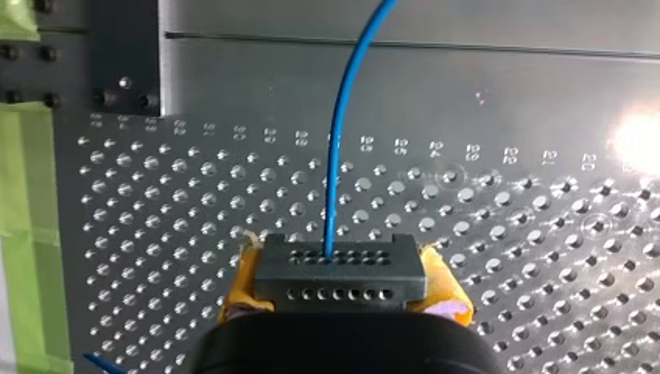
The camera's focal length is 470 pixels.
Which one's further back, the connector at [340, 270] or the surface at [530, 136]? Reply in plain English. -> The more distant is the surface at [530, 136].
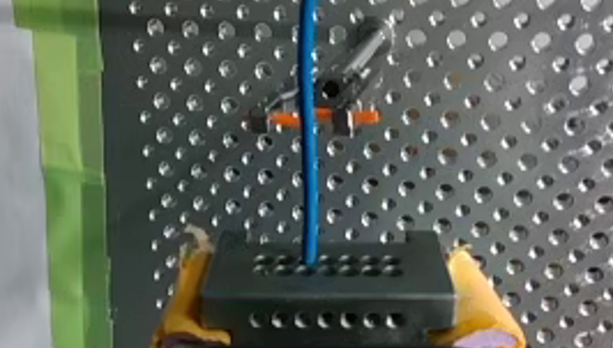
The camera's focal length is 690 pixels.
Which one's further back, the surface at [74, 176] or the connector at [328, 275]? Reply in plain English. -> The more distant is the surface at [74, 176].
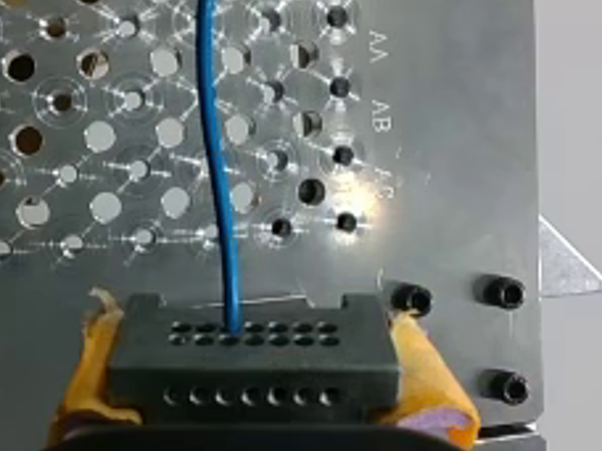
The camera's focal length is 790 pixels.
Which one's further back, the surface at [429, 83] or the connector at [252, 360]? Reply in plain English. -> The more distant is the surface at [429, 83].
